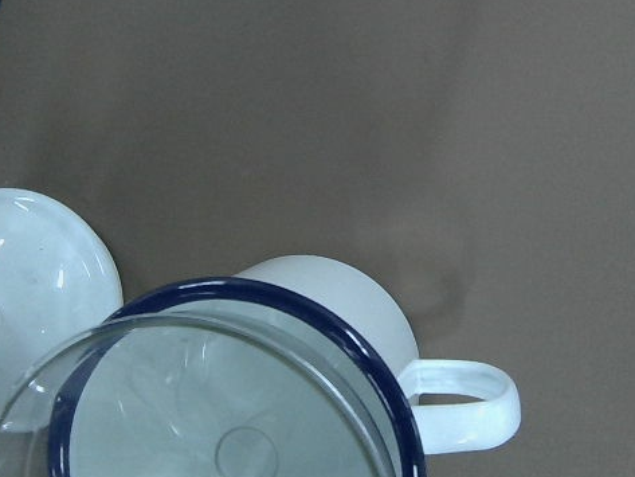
Any idea how far pixel <434, 312> is from pixel <140, 165>? Answer in inches.
Looks like 5.7in.

distance pixel <513, 11> and pixel <66, 30>
Answer in inches.
Looks like 7.8in.

Which has the larger distance to the camera, pixel <20, 101> or pixel <273, 325>?
Pixel <20, 101>, by depth.

camera to pixel <379, 59> distance pls
Answer in inches.
It's about 10.2in away.

camera to pixel <66, 30> distance pls
Answer in inches.
Roughly 11.2in from the viewpoint.

